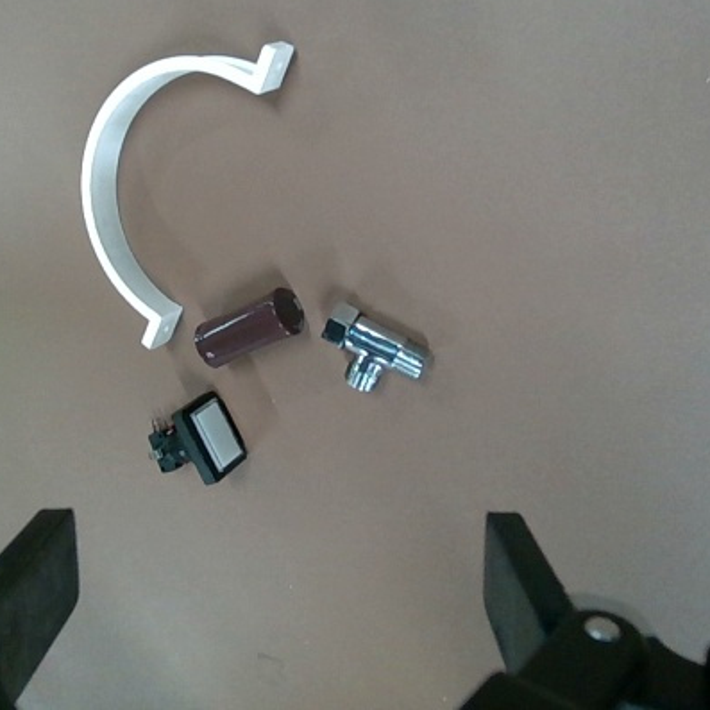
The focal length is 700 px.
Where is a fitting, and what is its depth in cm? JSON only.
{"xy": [380, 351], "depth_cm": 37.9}
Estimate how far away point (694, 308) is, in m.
0.33
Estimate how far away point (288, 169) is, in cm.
38.7
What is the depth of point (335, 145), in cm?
37.4
